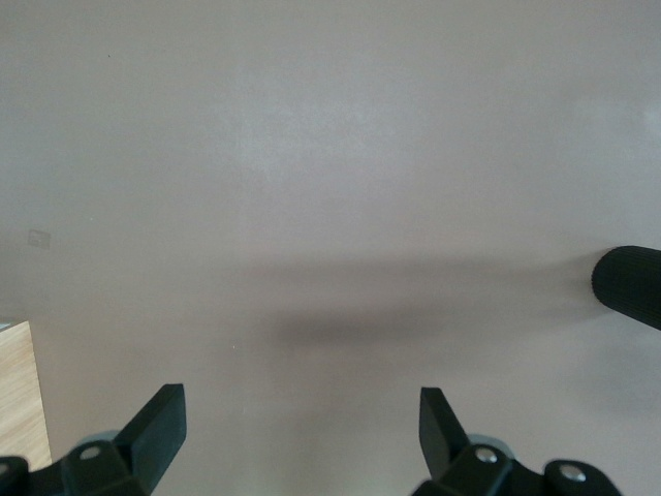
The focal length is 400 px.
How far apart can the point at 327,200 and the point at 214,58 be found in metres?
0.234

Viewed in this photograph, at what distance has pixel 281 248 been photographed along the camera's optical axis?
1.809ft

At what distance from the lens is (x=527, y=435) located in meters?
0.606

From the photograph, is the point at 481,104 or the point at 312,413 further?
the point at 312,413

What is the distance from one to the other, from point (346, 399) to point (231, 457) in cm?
19.7

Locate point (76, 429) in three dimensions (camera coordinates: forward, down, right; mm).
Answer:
(588, 267, -381)

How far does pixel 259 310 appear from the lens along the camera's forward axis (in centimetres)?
56.5

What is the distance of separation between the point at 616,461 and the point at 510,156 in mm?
502

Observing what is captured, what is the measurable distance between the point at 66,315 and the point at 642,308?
2.486ft

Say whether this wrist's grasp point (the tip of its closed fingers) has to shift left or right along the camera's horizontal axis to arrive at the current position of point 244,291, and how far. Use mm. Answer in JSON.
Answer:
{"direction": "left", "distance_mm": 114}

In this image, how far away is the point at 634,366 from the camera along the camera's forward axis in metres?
0.591

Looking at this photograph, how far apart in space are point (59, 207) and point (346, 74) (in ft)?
1.389

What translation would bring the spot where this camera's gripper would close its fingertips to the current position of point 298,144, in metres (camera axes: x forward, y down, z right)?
(0.366, -0.200, -0.034)

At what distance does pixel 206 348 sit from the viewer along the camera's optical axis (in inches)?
22.52

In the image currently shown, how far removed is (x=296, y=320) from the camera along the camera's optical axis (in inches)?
22.39

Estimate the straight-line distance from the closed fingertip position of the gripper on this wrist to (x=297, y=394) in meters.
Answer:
0.451

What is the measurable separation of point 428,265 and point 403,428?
0.252 meters

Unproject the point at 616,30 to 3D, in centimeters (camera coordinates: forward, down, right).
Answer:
(51.5, -28.5, 36.8)

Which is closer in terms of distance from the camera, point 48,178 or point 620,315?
point 48,178

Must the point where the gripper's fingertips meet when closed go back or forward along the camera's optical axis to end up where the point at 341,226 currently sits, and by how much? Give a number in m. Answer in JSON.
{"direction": "forward", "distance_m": 0.385}

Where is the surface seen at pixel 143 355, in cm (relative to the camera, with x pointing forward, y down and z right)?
(57.2, 15.3, -27.4)

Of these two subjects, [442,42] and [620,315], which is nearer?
[442,42]

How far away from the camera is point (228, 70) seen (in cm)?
51.3

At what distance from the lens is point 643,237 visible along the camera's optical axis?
56.0 centimetres

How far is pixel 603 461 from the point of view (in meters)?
0.615
